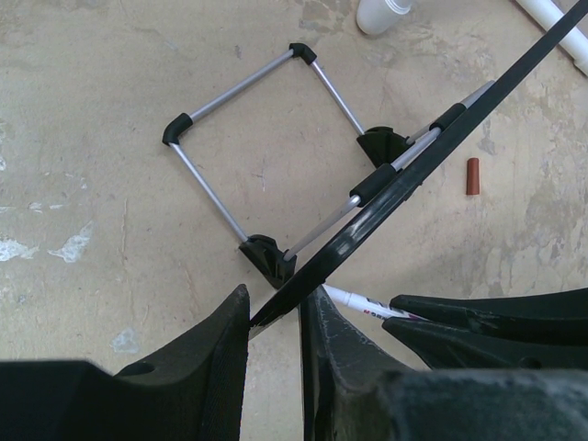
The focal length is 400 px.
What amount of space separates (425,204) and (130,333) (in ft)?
0.951

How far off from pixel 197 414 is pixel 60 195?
23.3 cm

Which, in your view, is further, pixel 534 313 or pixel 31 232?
pixel 31 232

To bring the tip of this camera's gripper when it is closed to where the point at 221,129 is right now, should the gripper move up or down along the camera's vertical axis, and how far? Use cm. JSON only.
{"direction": "up", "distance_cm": 9.6}

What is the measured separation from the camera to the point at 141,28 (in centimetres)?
28.7

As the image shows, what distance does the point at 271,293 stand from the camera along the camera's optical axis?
1.008 feet

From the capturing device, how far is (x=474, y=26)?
46.2 cm

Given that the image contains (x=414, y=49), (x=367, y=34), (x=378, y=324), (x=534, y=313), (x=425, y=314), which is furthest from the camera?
(x=414, y=49)

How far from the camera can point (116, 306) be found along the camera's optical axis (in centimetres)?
25.8

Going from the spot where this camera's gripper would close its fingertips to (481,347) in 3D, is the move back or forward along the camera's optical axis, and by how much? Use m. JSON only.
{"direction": "forward", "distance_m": 0.059}

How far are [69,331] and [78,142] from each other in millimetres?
120

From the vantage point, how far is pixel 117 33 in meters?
0.278

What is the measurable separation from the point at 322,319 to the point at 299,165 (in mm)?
239

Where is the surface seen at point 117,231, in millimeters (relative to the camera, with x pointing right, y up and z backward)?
(-117, -8, -264)

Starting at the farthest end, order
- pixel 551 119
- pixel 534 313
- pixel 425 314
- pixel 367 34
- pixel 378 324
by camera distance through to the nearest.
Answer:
pixel 551 119, pixel 367 34, pixel 378 324, pixel 425 314, pixel 534 313

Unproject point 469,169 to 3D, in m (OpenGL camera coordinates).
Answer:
(0.192, 0.055, -0.425)

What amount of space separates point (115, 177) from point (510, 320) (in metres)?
0.260

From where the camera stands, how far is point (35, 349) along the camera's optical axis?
23.6 centimetres

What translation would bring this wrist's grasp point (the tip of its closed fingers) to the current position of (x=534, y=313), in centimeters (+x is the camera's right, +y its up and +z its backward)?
(13.5, -2.5, -6.0)

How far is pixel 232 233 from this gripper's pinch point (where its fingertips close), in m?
0.157

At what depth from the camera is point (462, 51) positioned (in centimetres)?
44.7

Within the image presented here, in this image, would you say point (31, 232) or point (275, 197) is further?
point (275, 197)

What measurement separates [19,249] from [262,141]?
18.0 cm

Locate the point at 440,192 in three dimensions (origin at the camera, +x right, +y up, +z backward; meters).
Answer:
(0.152, 0.029, -0.406)

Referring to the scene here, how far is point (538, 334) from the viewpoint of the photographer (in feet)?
0.692

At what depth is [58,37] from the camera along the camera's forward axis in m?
0.261

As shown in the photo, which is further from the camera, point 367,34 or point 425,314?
point 367,34
